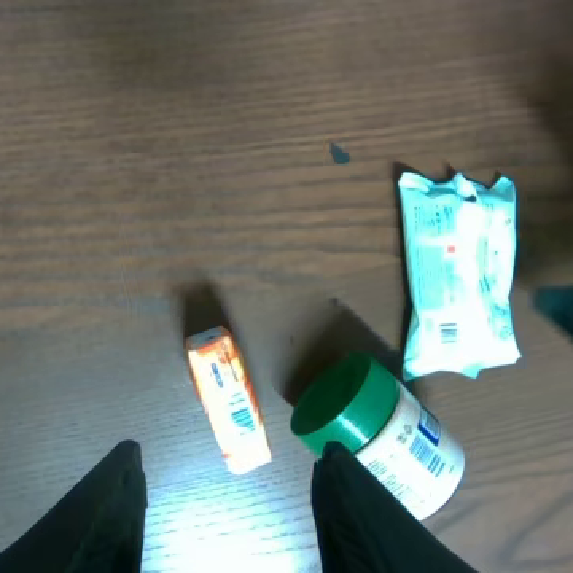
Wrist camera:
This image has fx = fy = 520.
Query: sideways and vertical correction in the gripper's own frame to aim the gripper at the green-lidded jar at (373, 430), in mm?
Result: To line the gripper up with the green-lidded jar at (373, 430) in its own frame, it should move 80 millimetres to the right and 120 millimetres down.
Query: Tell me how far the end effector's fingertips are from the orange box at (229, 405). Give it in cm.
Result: The fingertips are 18.7 centimetres from the orange box at (229, 405).
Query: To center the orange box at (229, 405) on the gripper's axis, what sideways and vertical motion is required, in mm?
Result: In the gripper's frame, pointing the fingers straight at the orange box at (229, 405) calls for a shift of 3 millimetres to the right and 108 millimetres down.
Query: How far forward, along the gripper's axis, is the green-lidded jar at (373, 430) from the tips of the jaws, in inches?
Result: Roughly 5.7 inches ahead of the tips.
